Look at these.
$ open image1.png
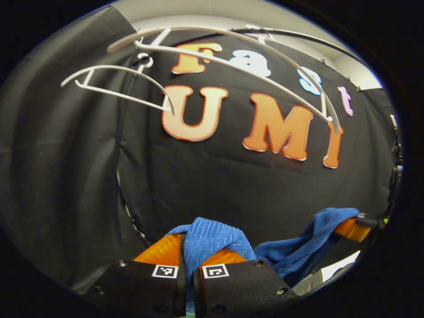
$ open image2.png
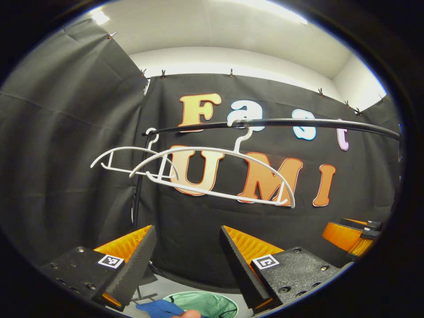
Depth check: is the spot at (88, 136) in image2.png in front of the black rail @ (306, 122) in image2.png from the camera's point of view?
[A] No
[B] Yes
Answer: A
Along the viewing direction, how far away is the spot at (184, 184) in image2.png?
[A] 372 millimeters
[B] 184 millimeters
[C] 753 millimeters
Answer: C
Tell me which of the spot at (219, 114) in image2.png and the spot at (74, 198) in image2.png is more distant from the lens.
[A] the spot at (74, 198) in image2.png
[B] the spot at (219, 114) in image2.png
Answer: B
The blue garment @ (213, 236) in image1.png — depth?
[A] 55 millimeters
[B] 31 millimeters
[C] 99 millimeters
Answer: C
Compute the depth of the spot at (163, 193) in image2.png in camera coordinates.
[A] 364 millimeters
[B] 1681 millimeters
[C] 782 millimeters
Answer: C
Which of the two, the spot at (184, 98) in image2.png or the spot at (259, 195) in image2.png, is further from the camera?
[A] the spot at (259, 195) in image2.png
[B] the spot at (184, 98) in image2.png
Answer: B
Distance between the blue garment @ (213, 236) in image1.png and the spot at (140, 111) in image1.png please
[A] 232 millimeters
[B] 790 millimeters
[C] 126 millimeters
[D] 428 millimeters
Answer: B
